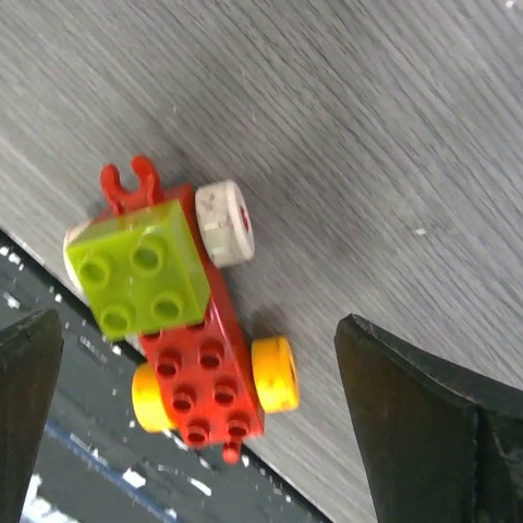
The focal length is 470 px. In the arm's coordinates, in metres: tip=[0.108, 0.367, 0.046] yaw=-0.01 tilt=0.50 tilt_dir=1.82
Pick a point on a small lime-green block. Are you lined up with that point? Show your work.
Small lime-green block: at (133, 255)
Going straight down, the gripper lands at: (200, 314)
Error right in the image: about -0.016 m
Error up in the image: about 0.027 m
Image right, in the arm's axes = (cos(yaw), sin(yaw)) = (cos(-0.01), sin(-0.01)) = (1.000, -0.010)
Image up, in the arm's axes = (-sin(yaw), cos(yaw)) = (0.010, 1.000)
Move = error right * image right + error up * image up = -0.016 * (1.000, -0.010) + 0.027 * (0.010, 1.000) = (-0.016, 0.027) m
New position = tip + move = (0.108, 0.367) + (-0.016, 0.027) = (0.092, 0.394) m
Length of the move = sqrt((-0.016)^2 + 0.027^2) = 0.031 m
Lined up (within 0.02 m)? 0.031 >= 0.02, so no
